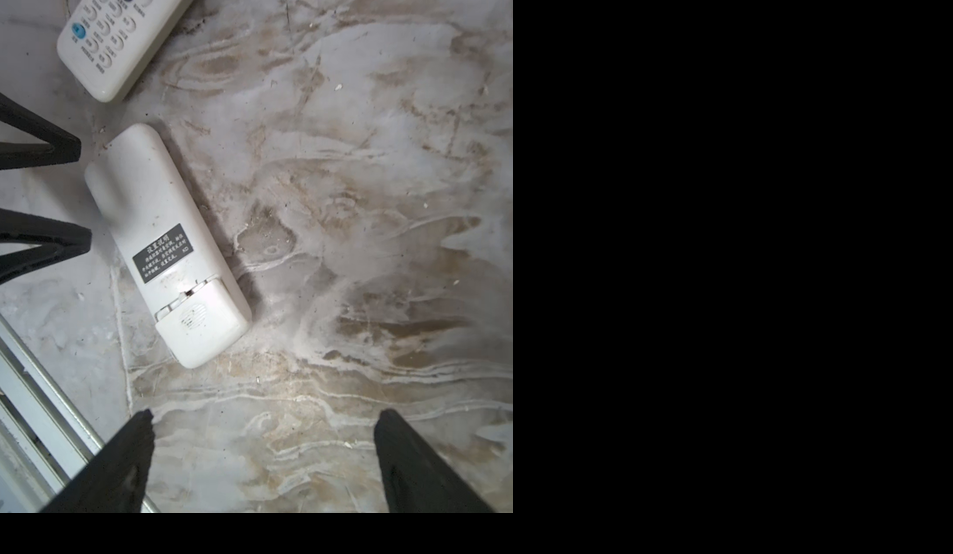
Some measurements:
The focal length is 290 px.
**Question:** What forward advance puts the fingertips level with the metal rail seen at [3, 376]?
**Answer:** ~10.6 cm.

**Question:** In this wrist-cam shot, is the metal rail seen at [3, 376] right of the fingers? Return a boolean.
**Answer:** False

